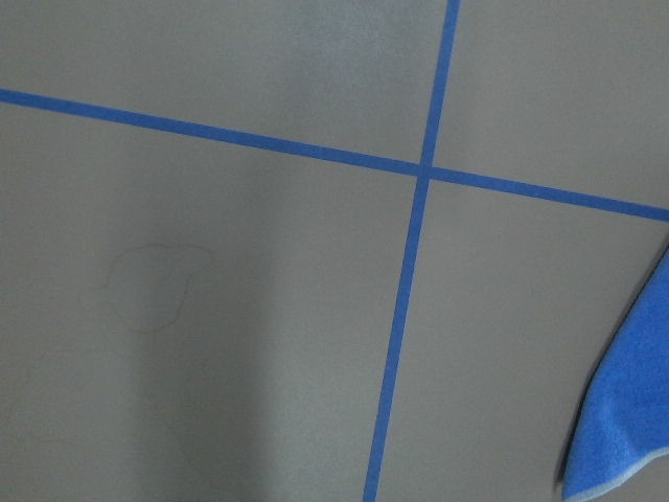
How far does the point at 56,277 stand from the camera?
14.64 inches

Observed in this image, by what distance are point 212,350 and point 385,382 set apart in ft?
0.450

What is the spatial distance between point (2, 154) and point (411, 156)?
1.041 ft

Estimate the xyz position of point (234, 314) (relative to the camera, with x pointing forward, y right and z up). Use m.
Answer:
(0.377, -0.079, -0.051)

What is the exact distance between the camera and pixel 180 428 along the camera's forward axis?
0.375 m

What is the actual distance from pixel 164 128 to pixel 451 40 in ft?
0.779

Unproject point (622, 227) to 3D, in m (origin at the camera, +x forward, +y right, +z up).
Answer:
(0.391, 0.233, 0.018)

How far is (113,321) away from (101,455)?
0.340 feet

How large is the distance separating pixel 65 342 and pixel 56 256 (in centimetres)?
6.6

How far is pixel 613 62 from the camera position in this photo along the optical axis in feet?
1.289

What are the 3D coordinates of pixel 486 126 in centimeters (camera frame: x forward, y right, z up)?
(38.7, 12.1, 9.9)

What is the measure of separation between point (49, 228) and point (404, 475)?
0.336 meters

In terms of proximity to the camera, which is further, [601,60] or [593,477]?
[601,60]

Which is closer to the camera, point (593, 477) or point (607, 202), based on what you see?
point (593, 477)

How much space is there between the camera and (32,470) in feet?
1.212

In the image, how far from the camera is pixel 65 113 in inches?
14.71

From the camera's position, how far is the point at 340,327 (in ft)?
1.248

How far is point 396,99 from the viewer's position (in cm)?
38.5

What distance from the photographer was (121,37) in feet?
1.235

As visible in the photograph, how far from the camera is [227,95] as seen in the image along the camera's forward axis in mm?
379
